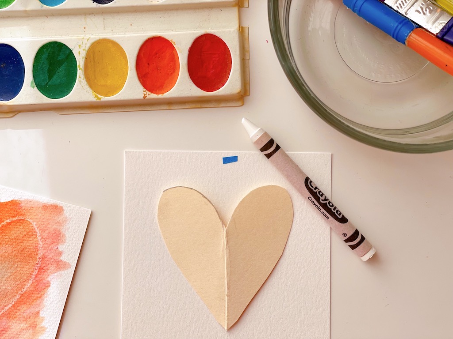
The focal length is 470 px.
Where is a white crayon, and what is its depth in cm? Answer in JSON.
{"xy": [310, 191], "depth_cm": 22.9}
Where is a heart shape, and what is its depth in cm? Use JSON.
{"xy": [227, 246], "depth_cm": 22.8}
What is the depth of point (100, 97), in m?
0.231
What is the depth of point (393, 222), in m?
0.232
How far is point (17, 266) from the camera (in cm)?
23.4
